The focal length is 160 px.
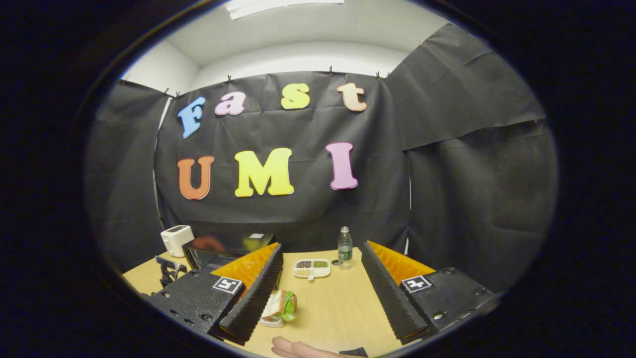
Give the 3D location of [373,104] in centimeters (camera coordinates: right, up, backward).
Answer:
(37.7, 62.0, -94.8)

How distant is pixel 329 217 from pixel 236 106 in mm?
1033

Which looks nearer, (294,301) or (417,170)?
(294,301)

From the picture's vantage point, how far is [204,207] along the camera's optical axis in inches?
31.58

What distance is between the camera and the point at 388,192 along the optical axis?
3.119 ft

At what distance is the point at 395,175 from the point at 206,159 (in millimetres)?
1225

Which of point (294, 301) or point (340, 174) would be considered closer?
point (294, 301)

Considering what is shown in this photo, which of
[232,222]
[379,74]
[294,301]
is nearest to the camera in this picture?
[294,301]

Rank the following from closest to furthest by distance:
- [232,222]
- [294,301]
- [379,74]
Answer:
[294,301], [232,222], [379,74]

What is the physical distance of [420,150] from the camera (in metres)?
0.797

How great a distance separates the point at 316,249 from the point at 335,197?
0.381 meters

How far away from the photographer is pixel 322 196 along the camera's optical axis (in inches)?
35.53

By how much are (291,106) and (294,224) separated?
33.10 inches

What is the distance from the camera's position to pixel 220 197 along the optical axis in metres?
0.829

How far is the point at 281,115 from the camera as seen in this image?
0.908 meters

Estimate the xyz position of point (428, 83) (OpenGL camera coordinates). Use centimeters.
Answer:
(60.9, 62.9, -55.7)

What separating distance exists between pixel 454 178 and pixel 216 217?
52.23 inches

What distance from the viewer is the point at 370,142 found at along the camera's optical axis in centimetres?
95.3

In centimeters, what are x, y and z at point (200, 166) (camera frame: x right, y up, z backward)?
(-75.9, 11.7, -80.5)

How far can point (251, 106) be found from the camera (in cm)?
88.3

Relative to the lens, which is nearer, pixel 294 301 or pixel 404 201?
pixel 294 301

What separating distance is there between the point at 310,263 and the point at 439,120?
102.9 centimetres

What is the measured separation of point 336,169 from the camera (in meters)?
0.920
